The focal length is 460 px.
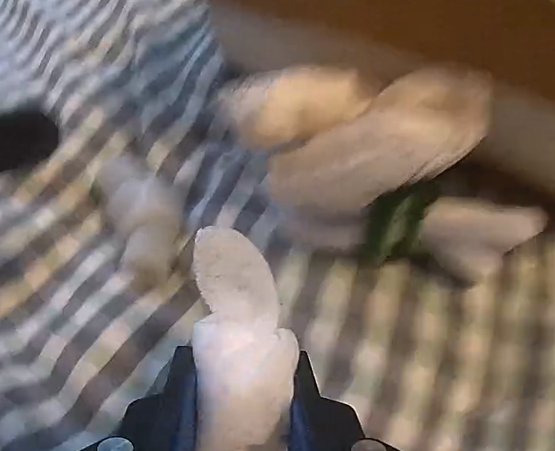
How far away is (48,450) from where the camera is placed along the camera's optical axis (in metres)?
0.127

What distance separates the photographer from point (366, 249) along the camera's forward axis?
0.174 m

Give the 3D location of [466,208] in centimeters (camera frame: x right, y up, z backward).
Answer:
(7.2, 0.7, -16.4)

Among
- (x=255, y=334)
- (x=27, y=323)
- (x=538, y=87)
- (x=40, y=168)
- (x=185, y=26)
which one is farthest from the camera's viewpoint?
(x=185, y=26)

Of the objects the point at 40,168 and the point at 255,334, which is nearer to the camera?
the point at 255,334

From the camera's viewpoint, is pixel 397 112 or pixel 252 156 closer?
pixel 397 112

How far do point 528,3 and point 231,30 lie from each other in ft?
0.438

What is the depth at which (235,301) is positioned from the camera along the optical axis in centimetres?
11.8

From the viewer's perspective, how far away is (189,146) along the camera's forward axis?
9.38 inches

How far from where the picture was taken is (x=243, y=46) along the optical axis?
0.205 meters

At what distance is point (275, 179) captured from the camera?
0.171 m

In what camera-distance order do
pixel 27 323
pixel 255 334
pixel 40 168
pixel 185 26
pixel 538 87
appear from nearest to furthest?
pixel 255 334 → pixel 538 87 → pixel 27 323 → pixel 40 168 → pixel 185 26

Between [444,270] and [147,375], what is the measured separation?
121 millimetres

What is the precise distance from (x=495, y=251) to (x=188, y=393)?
124 millimetres

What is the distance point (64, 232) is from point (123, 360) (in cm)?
7.7

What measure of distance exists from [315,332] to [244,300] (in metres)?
0.050

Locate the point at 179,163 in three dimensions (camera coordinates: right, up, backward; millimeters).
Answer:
(-50, 32, -231)

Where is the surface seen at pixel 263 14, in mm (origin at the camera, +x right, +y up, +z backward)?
(-5, 88, -179)

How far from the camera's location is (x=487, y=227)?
0.159 m

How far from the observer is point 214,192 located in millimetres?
215

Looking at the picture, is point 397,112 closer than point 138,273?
Yes

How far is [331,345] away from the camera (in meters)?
0.156

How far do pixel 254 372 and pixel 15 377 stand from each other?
0.104 meters
